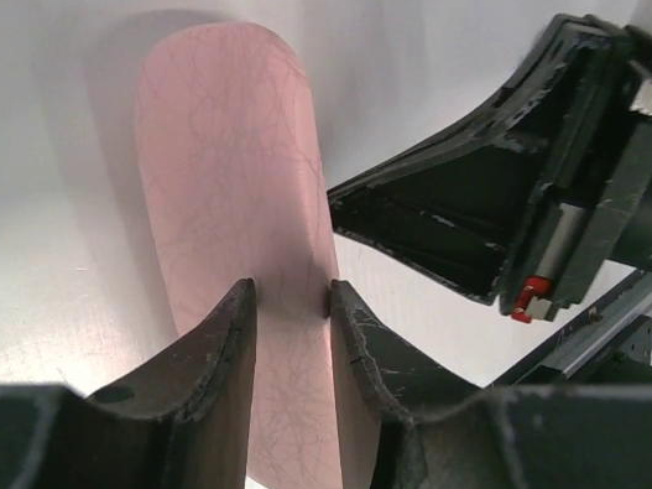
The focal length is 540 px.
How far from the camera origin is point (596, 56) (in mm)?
162

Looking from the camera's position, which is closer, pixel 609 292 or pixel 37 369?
pixel 37 369

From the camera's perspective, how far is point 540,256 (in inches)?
7.35

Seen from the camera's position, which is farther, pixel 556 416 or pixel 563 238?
pixel 563 238

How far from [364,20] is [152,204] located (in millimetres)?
145

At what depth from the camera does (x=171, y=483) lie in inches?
2.19

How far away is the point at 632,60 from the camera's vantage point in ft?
0.54

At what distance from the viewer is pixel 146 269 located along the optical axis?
19.7 cm

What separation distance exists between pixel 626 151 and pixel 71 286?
18.4 centimetres

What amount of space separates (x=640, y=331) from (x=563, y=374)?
14.5cm

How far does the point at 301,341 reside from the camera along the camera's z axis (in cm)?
15.4

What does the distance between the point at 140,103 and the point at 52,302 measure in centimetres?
7.4

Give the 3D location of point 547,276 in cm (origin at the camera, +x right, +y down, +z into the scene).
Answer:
(7.7, 1.1, 19.0)

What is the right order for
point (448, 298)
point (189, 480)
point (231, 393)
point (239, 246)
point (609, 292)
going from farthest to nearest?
point (609, 292), point (448, 298), point (239, 246), point (231, 393), point (189, 480)

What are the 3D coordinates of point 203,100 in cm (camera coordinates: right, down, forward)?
(-3.6, -4.1, 15.2)

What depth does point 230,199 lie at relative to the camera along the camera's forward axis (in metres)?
0.15

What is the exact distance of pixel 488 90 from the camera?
12.77 inches

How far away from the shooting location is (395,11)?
0.26 m

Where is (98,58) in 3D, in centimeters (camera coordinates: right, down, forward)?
(-7.7, -6.2, 17.4)

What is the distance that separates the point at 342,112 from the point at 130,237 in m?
0.12

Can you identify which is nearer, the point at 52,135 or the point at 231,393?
the point at 231,393

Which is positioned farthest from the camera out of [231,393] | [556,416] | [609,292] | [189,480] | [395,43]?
[609,292]
